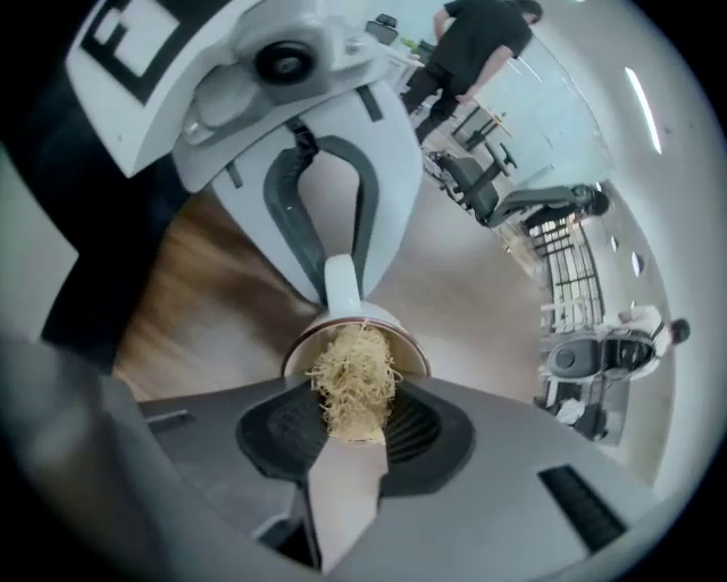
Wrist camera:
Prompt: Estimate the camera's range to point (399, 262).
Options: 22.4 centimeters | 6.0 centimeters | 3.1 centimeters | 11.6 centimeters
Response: 22.4 centimeters

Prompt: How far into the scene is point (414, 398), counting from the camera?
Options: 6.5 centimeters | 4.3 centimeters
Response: 6.5 centimeters

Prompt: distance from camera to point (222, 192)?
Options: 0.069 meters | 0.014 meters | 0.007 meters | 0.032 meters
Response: 0.069 meters

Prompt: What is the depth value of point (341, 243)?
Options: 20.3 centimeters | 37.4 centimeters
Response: 20.3 centimeters

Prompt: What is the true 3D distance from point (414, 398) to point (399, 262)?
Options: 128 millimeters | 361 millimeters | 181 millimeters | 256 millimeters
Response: 181 millimeters

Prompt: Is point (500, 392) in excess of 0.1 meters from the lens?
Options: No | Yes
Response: Yes

